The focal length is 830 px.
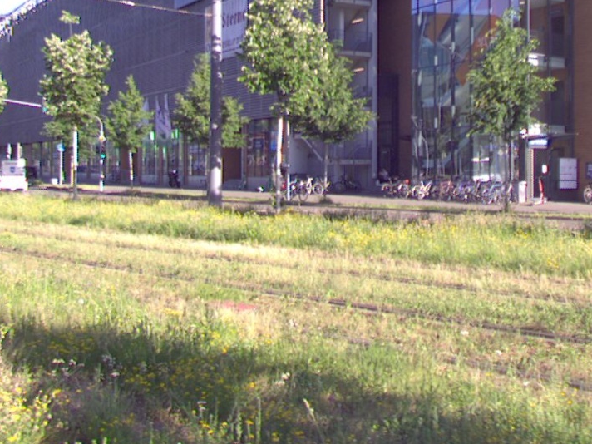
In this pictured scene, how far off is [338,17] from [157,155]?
2698 centimetres

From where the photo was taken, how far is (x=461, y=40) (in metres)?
42.0

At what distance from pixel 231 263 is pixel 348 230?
3.88 meters

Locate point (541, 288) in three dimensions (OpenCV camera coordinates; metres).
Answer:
(3.25, 0.85, 10.91)

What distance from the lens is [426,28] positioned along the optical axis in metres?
42.4

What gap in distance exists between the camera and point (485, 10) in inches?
1518

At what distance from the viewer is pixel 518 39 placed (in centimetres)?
2912

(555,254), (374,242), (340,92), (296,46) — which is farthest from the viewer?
(340,92)

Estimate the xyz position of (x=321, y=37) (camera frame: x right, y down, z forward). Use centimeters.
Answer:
(68, -468, 2123)

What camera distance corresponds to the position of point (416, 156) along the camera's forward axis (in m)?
43.3

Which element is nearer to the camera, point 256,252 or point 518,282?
point 518,282

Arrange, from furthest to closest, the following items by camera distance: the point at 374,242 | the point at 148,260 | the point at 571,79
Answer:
the point at 571,79, the point at 374,242, the point at 148,260

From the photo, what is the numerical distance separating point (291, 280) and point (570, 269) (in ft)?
13.6

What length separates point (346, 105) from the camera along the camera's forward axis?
36164 mm

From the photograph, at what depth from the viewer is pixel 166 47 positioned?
6880 centimetres

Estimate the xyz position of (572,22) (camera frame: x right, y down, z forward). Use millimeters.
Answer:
(13221, -9199, 38340)

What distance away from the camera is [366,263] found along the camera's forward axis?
1362cm

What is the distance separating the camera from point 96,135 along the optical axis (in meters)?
63.6

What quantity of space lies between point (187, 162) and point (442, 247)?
174 ft

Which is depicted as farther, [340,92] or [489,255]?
[340,92]

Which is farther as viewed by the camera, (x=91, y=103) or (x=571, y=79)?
(x=571, y=79)

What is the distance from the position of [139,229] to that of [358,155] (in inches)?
1227

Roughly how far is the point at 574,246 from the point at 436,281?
3.98m
